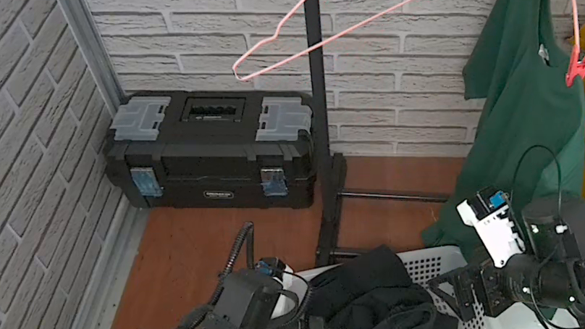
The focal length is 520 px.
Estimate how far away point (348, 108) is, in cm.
117.4
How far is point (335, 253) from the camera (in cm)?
102.4
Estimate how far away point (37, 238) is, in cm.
88.0
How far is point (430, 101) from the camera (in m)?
1.157
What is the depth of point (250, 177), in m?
1.031
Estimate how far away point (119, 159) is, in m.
1.000
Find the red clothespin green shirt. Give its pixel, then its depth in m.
(580, 66), 0.572 m
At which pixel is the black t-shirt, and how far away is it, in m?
(369, 312), 0.885 m
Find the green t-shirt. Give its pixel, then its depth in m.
(523, 103), 0.729 m
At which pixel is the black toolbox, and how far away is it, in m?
(216, 149), 1.007 m
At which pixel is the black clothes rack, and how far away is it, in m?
(334, 194), 1.115 m
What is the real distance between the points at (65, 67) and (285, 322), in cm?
67.6
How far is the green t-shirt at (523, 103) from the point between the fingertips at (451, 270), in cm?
25.3
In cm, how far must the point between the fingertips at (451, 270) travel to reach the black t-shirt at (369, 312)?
21.7
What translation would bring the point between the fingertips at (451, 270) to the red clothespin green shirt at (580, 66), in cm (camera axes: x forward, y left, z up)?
-15.0, -11.6, 24.0
